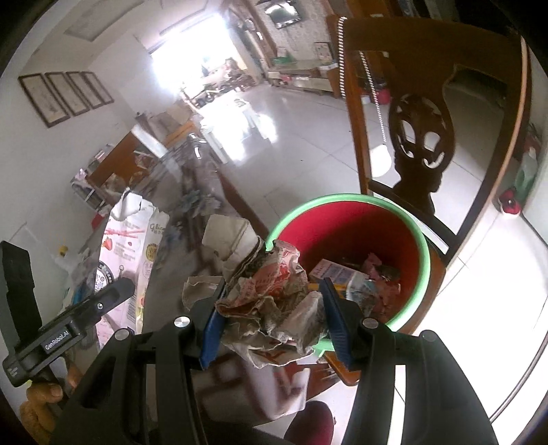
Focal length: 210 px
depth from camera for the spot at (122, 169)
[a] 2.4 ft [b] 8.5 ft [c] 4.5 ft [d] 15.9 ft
[a]

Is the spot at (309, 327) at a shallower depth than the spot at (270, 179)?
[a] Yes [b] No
[a]

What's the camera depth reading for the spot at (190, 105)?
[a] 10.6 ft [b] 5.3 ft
[a]

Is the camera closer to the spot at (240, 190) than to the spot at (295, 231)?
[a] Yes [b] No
[b]

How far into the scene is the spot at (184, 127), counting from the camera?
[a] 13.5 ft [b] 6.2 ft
[b]

